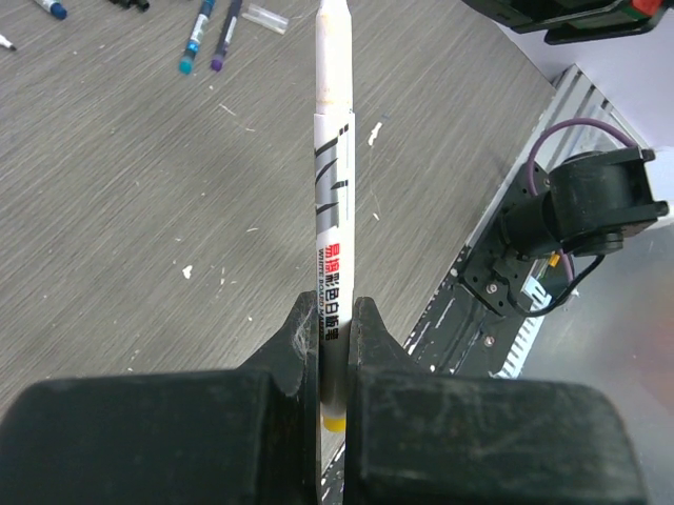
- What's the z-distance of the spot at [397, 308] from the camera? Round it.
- Its depth is about 16 inches.
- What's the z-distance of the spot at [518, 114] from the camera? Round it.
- Its depth is about 21 inches.
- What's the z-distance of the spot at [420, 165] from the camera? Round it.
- Its depth is about 18 inches.
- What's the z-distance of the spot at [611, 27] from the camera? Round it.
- Its depth is about 5 inches.
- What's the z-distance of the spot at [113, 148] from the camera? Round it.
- Its depth is about 13 inches.
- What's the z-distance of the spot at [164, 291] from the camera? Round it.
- Its depth is about 13 inches.
